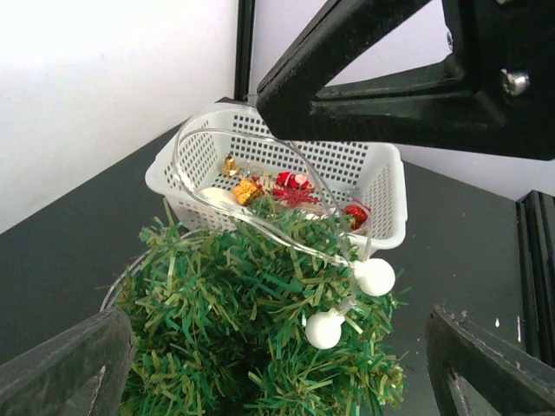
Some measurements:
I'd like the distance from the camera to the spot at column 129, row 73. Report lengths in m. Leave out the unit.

0.569

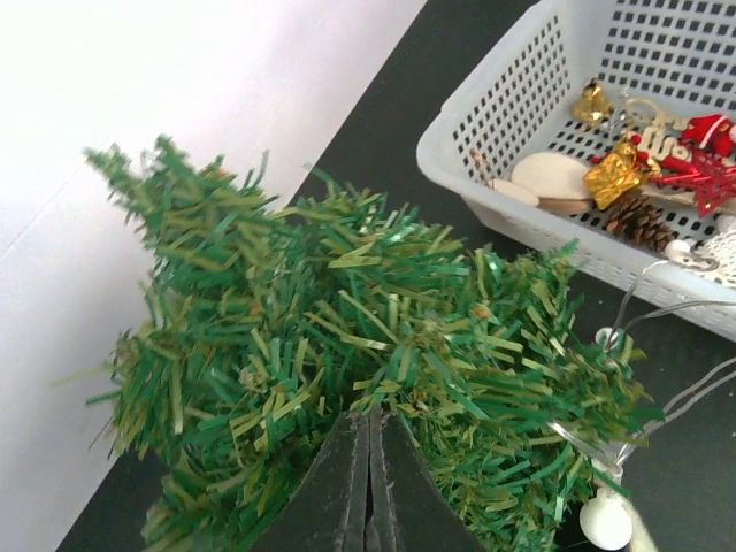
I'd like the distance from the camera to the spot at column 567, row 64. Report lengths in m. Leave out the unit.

0.435

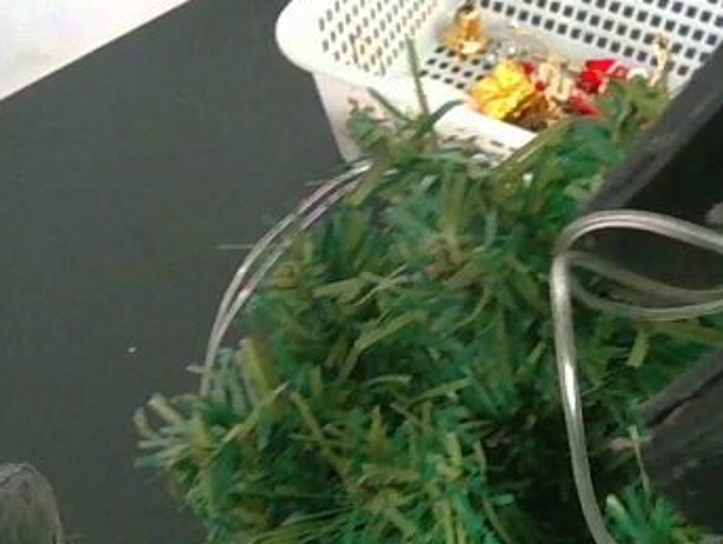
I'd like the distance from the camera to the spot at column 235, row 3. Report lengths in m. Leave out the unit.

0.626

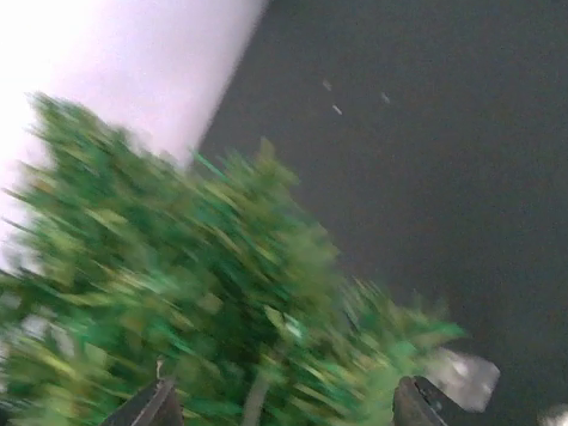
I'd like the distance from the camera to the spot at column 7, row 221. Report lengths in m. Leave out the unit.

0.588

